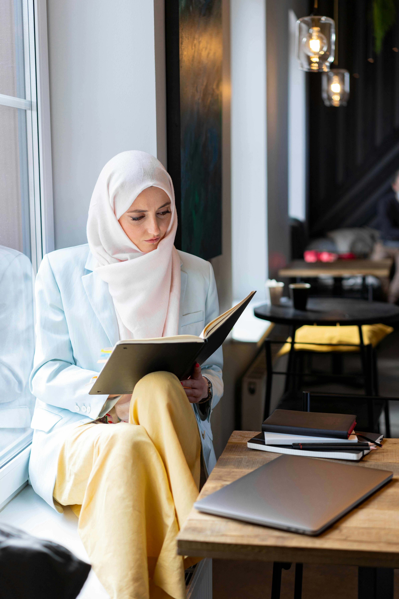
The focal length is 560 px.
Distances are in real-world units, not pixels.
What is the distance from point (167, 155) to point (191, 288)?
0.50 m

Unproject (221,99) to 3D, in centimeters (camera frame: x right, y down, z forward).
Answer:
(10, -91, 257)

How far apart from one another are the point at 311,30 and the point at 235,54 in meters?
1.13

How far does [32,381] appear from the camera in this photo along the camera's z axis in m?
1.46

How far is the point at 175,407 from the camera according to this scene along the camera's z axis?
1.18m

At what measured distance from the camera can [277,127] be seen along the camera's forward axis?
4.36 m

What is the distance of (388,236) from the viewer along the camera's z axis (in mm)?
6418

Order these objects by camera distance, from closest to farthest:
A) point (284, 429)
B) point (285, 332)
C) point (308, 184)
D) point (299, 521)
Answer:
point (299, 521) → point (284, 429) → point (285, 332) → point (308, 184)

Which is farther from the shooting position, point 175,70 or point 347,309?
point 347,309

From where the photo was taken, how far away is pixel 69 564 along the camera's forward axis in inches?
47.1

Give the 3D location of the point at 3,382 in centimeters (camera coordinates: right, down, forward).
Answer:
(-53, 22, 152)

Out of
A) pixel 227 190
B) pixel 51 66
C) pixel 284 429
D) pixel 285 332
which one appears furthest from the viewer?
pixel 285 332

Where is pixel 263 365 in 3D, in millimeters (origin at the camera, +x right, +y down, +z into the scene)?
(377, 388, 3320)

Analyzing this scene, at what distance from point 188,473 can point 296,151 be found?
5543mm

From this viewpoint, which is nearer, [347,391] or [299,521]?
[299,521]

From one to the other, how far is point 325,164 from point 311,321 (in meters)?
4.68

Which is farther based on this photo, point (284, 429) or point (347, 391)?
point (347, 391)

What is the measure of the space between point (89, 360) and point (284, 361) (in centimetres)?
281

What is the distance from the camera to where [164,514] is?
3.69 feet

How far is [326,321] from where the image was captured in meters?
2.63

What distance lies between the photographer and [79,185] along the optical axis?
1.80 meters

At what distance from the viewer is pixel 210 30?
2260mm

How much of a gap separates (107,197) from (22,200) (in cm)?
32
